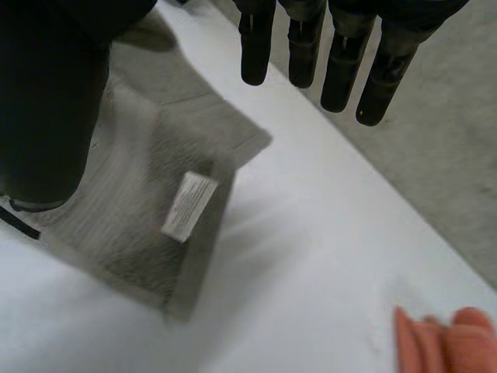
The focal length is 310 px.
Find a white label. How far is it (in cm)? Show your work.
Position in the image: (189, 205)
Opposite edges: (174, 199), (202, 213)
Span in the image = √((202 - 174)² + (213 - 199)²) = 31 px
Actual span ≈ 2.6 cm
Depth = focal length · actual span / span in the image = 310 · 2.6 / 31 = 26.0 cm
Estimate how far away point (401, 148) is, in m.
0.579
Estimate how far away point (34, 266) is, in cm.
16.6
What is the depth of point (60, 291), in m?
0.165
